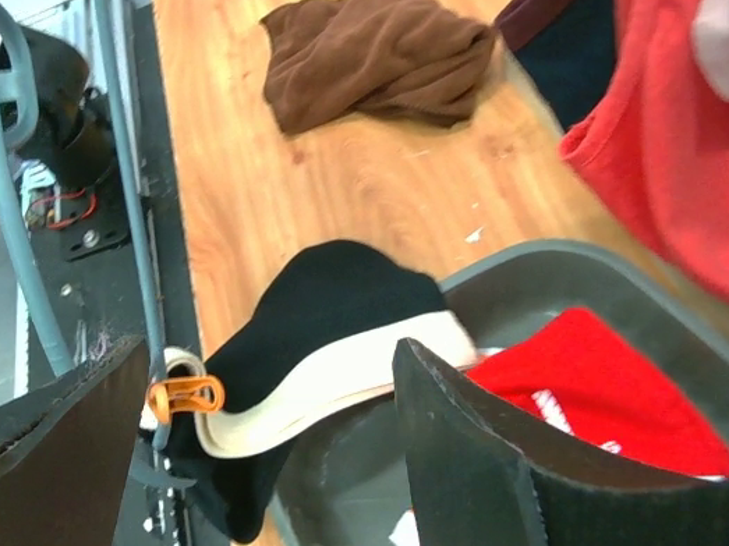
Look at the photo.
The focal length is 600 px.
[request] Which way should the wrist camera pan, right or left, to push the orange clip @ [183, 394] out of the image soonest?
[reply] Right
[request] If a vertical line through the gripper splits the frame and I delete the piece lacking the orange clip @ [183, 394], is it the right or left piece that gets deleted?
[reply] Right
